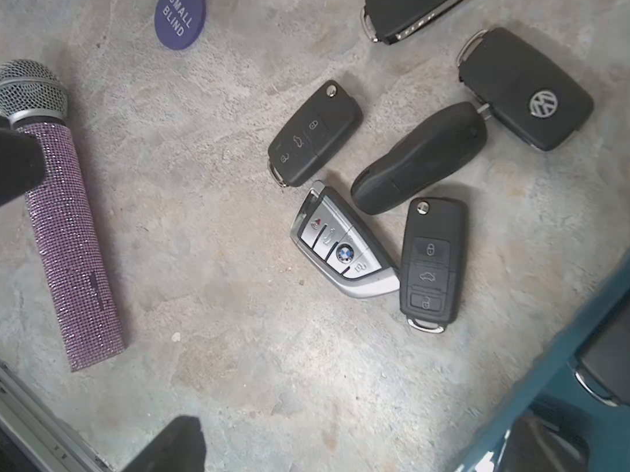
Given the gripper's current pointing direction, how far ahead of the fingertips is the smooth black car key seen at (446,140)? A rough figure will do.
14 cm
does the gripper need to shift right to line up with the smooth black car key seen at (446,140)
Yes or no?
Yes
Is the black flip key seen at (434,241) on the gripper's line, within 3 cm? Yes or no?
No
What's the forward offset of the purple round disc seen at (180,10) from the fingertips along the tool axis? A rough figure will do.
28 cm
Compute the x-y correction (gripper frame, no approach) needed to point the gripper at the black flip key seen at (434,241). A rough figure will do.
4 cm to the right, 2 cm down
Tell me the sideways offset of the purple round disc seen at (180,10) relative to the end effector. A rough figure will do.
14 cm to the left
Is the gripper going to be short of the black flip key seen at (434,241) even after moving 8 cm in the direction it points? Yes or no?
Yes
